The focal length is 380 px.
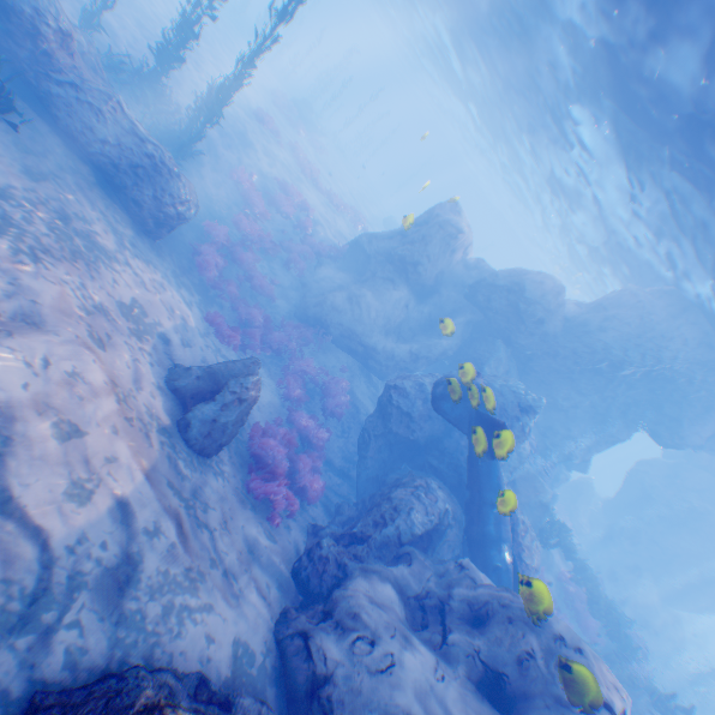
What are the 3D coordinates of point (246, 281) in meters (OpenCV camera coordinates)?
(-4.83, -3.33, 17.01)

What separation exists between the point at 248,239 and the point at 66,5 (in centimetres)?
964

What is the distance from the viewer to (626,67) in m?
11.6

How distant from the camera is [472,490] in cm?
1191

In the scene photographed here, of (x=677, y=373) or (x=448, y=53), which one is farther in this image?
(x=448, y=53)

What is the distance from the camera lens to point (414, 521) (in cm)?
974

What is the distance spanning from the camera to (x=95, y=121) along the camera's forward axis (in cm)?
1059

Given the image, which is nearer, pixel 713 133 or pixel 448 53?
pixel 713 133

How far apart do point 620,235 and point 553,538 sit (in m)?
16.4

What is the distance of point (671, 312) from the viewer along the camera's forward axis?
18037mm

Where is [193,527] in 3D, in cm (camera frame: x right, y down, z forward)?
(-273, 284, 642)

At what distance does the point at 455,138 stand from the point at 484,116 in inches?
1098

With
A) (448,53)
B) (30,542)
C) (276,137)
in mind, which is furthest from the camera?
(448,53)

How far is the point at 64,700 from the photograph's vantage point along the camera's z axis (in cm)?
366

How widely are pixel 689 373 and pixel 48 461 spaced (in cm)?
2418

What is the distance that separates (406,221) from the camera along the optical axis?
39.3 feet

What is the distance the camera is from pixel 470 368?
922 cm

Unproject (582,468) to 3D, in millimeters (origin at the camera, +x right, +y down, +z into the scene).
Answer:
(14613, 7203, 24402)

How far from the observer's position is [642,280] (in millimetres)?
22008

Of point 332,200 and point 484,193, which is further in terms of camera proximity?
point 484,193

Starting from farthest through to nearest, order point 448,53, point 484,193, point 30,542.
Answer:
point 484,193, point 448,53, point 30,542

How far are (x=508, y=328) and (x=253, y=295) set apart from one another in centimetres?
1211

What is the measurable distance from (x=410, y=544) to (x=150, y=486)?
287 inches
